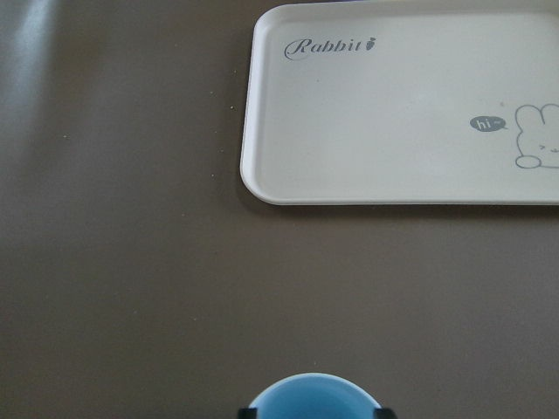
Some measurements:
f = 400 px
Input: i need the depth for pixel (495,398)
A: 0.250 metres B: 0.493 metres C: 0.127 metres
Output: A: 0.250 metres
Input: Range to pixel (338,277)?
A: 0.291 metres B: 0.186 metres C: 0.457 metres D: 0.718 metres
Output: A: 0.291 metres
Input: distance camera pixel (376,230)
A: 0.842 metres B: 0.304 metres C: 0.183 metres D: 0.506 metres
Output: B: 0.304 metres
Input: What's farther from the viewpoint: pixel (152,117) or pixel (314,303)?
A: pixel (314,303) B: pixel (152,117)
Output: B: pixel (152,117)
